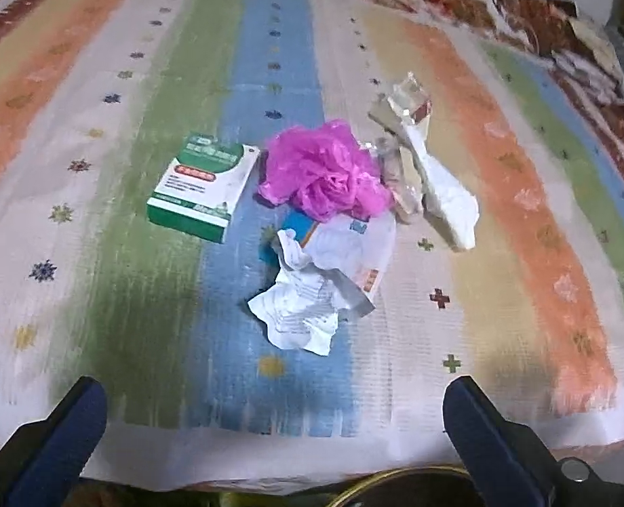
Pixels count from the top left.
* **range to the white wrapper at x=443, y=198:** 39 cm.
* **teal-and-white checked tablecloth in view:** No.
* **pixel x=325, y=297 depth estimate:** 30 cm.
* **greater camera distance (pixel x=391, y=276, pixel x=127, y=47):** Pixel x=127, y=47.
